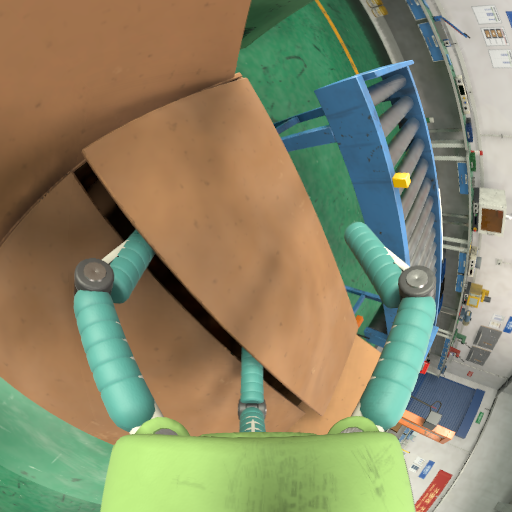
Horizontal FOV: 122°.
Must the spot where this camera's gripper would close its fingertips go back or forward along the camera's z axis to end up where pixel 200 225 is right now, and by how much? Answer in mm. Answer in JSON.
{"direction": "back", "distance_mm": 23}

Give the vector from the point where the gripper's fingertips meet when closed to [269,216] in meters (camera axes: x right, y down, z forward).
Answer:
(0.009, -0.034, 0.014)

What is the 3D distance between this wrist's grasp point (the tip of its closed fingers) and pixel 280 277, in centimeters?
2.7

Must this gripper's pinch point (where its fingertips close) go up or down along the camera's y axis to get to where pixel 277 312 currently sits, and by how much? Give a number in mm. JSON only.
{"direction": "down", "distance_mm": 25}

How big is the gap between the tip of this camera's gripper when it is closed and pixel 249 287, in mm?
7

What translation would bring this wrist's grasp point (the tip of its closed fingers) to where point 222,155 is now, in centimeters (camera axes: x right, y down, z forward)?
(-1.7, -6.3, -1.4)

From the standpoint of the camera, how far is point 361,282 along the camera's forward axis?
6.638 ft

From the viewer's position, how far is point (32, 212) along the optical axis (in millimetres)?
71

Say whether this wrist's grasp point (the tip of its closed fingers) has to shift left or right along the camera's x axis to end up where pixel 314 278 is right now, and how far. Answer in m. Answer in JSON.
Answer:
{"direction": "right", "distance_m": 0.047}

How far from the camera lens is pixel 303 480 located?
2.4 centimetres

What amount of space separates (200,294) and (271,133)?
11.4 centimetres

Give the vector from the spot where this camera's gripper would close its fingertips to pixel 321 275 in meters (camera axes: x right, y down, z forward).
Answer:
(0.055, 0.006, 0.063)

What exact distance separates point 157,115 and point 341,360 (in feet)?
0.877

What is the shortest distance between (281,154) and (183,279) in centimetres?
10.9

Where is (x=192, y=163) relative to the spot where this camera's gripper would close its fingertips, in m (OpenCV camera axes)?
(-0.029, -0.053, -0.027)

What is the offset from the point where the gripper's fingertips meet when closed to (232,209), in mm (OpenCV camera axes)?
(-11, -35, -8)

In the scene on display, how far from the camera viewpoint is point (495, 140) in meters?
1.667

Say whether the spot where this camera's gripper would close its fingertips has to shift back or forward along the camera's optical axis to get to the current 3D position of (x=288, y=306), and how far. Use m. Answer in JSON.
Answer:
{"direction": "forward", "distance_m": 0.027}

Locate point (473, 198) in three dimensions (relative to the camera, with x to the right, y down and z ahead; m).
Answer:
(2.786, -0.737, 2.109)

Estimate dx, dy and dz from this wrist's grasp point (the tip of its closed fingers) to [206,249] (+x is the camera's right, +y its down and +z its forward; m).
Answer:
(-0.022, -0.014, -0.021)
